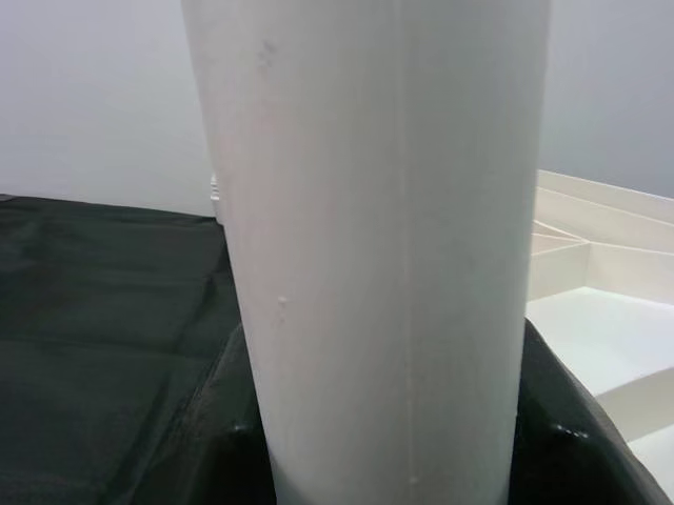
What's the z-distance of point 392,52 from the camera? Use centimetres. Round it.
4 cm.
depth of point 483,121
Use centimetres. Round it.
5 cm.
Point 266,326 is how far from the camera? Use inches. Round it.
2 in.
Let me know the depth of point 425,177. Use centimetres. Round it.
5 cm.
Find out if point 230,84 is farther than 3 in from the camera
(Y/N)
N.
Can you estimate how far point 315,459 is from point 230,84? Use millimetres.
48 mm.
